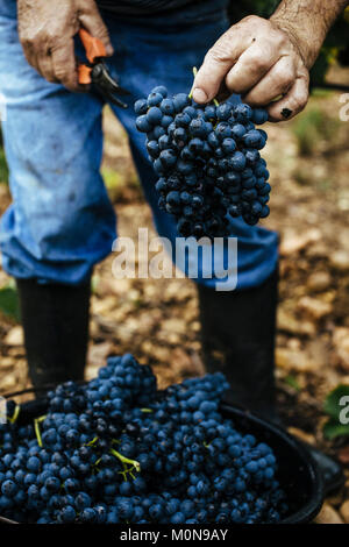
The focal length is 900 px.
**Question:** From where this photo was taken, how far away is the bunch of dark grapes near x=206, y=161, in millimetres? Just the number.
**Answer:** 889

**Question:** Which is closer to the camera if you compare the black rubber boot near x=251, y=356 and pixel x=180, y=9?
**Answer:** pixel x=180, y=9

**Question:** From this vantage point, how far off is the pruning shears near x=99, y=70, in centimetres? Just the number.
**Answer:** 104.0

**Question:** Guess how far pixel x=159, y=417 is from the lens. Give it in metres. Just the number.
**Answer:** 1.040

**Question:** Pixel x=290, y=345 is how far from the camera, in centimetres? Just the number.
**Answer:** 161.2

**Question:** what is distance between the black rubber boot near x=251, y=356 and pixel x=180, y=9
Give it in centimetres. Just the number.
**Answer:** 50.3

